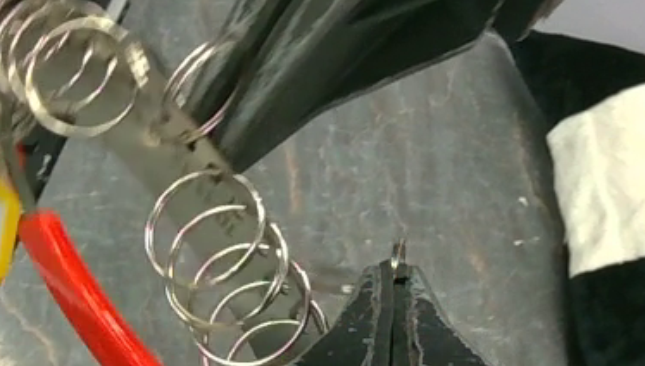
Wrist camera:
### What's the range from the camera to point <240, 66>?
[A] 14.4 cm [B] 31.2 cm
A

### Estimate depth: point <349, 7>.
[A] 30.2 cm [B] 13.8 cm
B

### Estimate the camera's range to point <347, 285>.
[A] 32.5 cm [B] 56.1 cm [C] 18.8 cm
B

